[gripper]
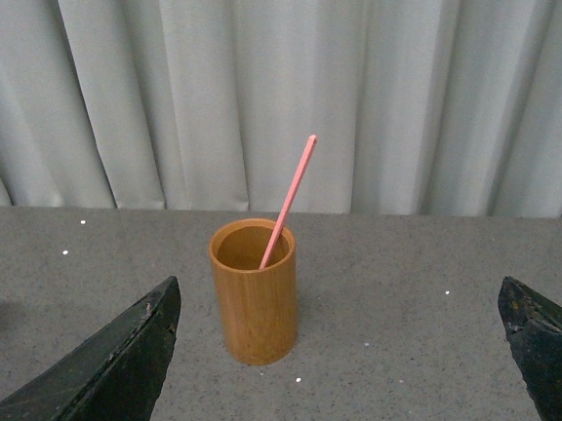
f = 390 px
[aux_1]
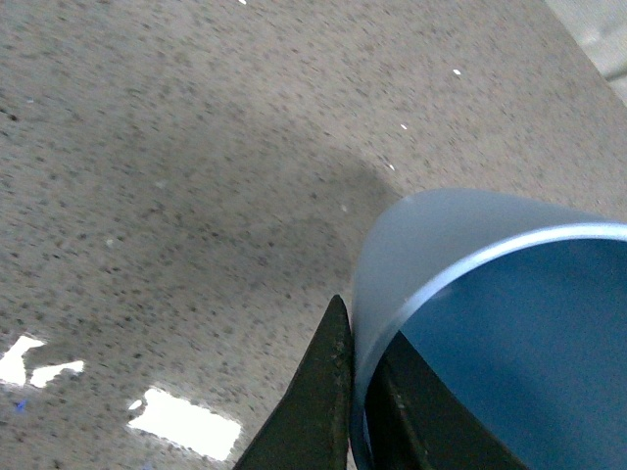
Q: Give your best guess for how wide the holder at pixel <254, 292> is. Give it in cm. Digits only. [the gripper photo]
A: 7.7
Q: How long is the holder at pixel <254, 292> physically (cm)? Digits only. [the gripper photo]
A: 14.8
